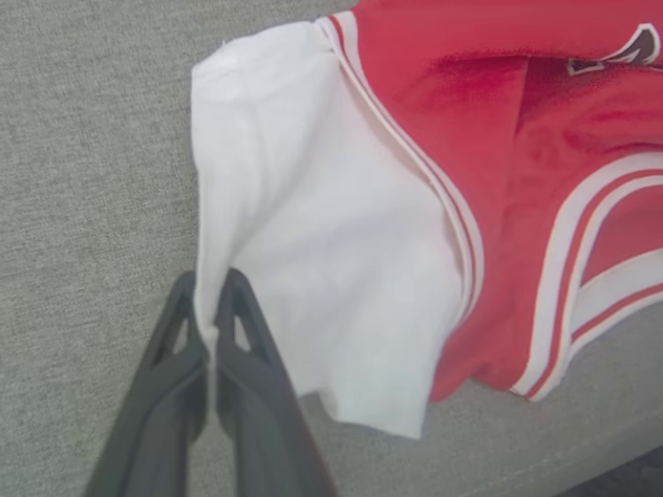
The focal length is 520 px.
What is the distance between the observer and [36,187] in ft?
0.537

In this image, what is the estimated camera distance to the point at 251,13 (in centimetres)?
21.0

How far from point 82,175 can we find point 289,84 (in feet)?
0.259

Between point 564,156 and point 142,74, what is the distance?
17.4cm

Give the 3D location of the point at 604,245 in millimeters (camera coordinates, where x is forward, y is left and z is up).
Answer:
(235, -111, 1)

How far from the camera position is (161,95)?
0.615 feet

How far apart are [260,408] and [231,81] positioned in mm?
120

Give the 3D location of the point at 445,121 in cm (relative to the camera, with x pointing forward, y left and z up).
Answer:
(20.8, -4.3, 4.9)

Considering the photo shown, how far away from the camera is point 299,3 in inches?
8.62

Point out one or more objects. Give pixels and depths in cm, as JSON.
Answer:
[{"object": "white sleeve", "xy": [318, 212], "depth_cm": 16.0}]

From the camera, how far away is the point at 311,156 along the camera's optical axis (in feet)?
0.544

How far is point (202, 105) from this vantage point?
153mm

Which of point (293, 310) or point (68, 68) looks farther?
point (68, 68)

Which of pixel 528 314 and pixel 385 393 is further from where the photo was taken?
pixel 528 314

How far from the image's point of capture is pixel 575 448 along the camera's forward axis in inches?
9.17

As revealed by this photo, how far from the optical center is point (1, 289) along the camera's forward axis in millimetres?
153

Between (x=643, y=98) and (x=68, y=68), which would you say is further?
(x=643, y=98)

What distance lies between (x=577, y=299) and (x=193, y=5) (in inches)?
7.78
